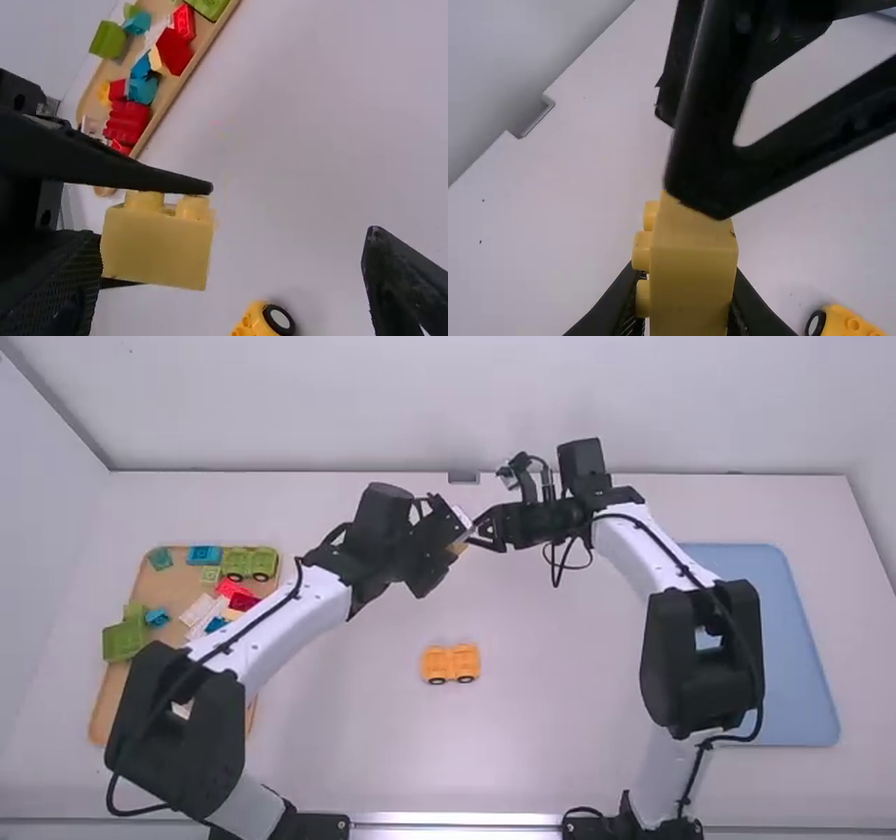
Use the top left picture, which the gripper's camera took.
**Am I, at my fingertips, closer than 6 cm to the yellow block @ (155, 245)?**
yes

